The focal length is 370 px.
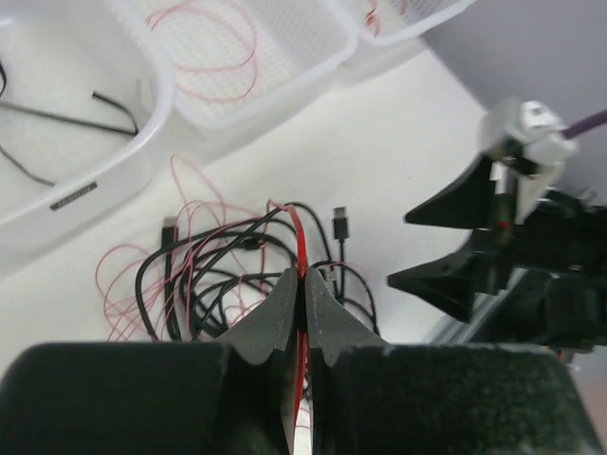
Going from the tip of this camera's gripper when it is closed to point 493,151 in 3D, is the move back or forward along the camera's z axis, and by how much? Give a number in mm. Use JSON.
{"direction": "forward", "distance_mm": 92}

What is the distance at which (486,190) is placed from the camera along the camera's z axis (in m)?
0.338

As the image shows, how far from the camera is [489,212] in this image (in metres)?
0.354

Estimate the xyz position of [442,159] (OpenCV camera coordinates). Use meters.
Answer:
(0.222, -0.119, 0.602)

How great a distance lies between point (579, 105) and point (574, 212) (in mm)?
466

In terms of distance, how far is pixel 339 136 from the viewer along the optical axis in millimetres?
564

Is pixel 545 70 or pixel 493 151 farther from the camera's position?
pixel 545 70

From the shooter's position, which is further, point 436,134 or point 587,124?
point 436,134

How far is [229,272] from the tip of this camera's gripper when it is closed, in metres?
0.327

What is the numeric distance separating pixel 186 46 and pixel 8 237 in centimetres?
35.3

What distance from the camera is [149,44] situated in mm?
364

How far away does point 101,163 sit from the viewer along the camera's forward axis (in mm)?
328

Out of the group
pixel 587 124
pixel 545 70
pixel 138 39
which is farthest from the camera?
pixel 545 70

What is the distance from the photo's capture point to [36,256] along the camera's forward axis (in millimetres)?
415

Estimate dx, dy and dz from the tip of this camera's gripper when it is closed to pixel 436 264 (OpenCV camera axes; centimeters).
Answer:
(11.1, 0.9, 16.0)

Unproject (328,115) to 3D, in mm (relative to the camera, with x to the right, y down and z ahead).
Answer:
(35, -181, 570)

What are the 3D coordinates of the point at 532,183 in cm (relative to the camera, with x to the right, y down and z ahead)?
(14.9, -3.3, 24.3)

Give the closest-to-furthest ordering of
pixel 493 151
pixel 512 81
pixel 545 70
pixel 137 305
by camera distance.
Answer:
1. pixel 493 151
2. pixel 137 305
3. pixel 545 70
4. pixel 512 81

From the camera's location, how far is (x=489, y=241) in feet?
0.843

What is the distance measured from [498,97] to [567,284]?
15.78 inches

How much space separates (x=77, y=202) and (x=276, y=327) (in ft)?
1.174

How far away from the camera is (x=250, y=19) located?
575 millimetres

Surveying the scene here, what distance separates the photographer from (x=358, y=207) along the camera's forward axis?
538 millimetres

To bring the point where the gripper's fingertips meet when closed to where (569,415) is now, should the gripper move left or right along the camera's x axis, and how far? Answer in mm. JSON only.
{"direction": "right", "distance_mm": 23}

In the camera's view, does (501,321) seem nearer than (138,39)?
No

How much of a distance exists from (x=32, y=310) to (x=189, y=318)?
165 mm

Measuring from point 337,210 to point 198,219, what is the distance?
17.9 centimetres
